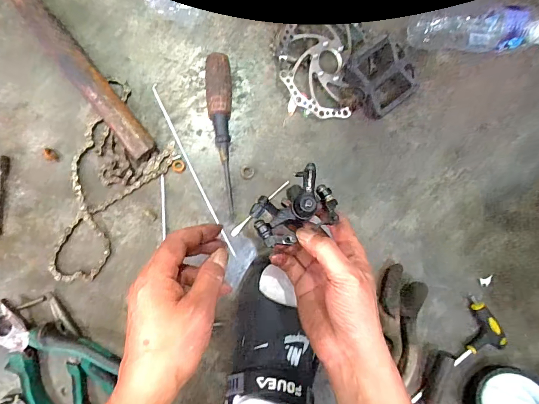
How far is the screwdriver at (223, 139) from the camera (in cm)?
43.6
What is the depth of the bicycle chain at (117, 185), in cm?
42.1
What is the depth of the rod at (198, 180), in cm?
44.6
